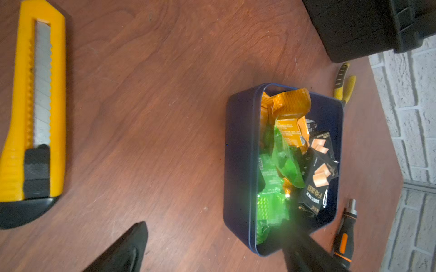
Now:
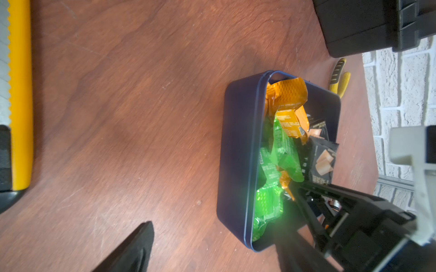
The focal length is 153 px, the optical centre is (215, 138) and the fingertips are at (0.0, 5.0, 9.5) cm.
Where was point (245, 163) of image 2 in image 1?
[246, 169]
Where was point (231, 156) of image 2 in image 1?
[234, 163]
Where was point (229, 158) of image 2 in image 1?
[232, 164]
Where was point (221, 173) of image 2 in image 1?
[225, 180]
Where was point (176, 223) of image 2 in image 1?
[184, 228]
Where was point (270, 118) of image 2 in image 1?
[271, 126]
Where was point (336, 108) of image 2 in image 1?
[339, 116]
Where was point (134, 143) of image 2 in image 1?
[145, 155]
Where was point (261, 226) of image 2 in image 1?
[264, 230]
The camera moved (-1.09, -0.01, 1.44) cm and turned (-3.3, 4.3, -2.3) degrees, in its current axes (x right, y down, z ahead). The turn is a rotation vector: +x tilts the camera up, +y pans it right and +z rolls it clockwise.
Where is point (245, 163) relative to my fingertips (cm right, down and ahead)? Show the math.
In image 1: (246, 169)
Lens distortion: small
Without the rotation = (246, 169) rotated by (3.3, -4.3, 2.3) degrees = (233, 161)
Shift in x = 233 - 245 = -12 px
Pixels from centre = 233 - 215 = 18 px
Depth = (focal length × move right - pixels from centre × move ahead) / shift = (153 × (-1.09) - 18 × 1.44) / (-12) = (-166.77 - 25.92) / (-12) = -192.69 / (-12) = 16.1 cm
Right of the camera ≈ 3.2 cm
Down from the camera ≈ 2.4 cm
From the fingertips = (right, down, depth) - fingertips = (3.2, 2.4, 16.1) - (0.0, 5.0, 9.5) = (3.2, -2.6, 6.6) cm
Is that point where the fingertips would close? no
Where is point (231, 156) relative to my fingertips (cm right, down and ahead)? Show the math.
In image 1: (234, 163)
Lens distortion: small
Without the rotation = (234, 163) rotated by (3.3, -4.3, 2.3) degrees = (221, 154)
Shift in x = 221 - 231 = -10 px
Pixels from centre = 221 - 215 = 6 px
Depth = (focal length × move right - pixels from centre × move ahead) / shift = (153 × (-1.09) - 6 × 1.44) / (-10) = (-166.77 - 8.64) / (-10) = -175.41 / (-10) = 17.5 cm
Right of the camera ≈ 1.8 cm
Down from the camera ≈ 1.9 cm
From the fingertips = (right, down, depth) - fingertips = (1.8, 1.9, 17.5) - (0.0, 5.0, 9.5) = (1.8, -3.1, 8.0) cm
Is that point where the fingertips would close? no
